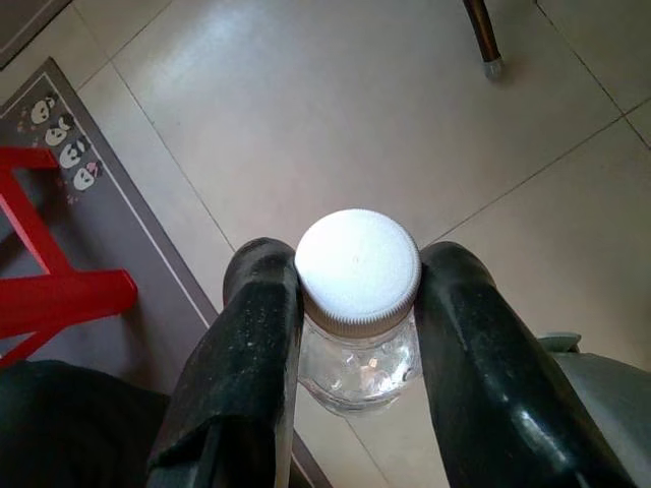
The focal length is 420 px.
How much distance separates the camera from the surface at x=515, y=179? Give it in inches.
23.3

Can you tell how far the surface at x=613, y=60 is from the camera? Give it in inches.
22.2

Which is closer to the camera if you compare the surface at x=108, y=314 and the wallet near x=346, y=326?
not found

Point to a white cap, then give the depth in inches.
x=358, y=268, 3.4 inches

